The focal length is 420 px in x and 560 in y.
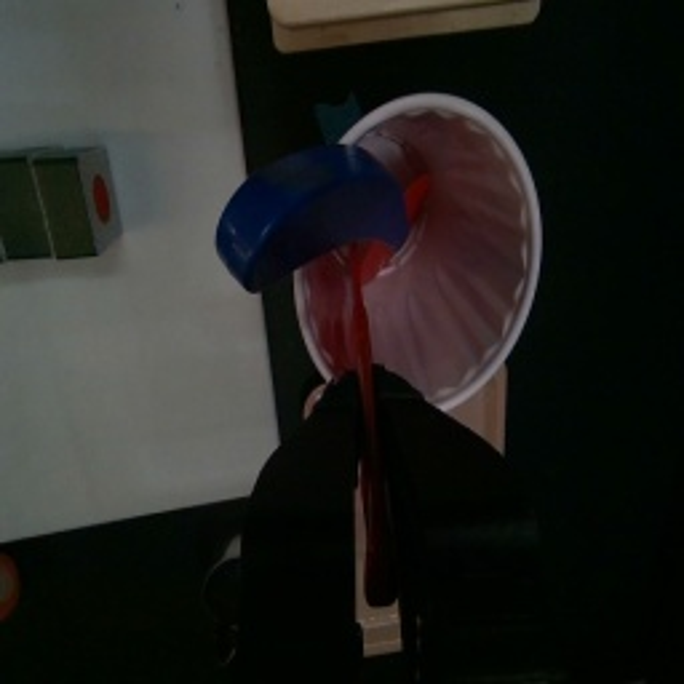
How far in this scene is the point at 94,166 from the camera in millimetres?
226

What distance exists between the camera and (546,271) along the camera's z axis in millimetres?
303

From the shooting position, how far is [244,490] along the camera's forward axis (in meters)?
0.323

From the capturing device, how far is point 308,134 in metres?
0.253

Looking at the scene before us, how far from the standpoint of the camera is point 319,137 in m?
0.255

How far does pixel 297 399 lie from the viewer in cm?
30.6
